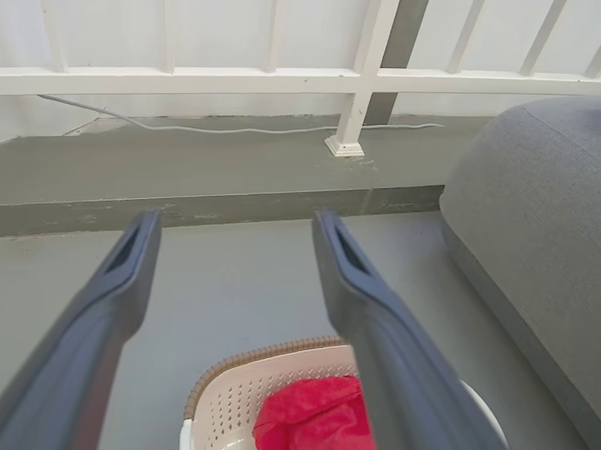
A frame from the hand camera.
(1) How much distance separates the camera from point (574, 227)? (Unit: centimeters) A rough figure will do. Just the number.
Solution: 51
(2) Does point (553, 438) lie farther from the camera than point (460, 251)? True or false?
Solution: False.
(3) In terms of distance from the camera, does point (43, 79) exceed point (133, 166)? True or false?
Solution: False.
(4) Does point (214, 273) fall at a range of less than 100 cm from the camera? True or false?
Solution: True.
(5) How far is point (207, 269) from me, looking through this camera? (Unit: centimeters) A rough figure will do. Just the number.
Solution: 67
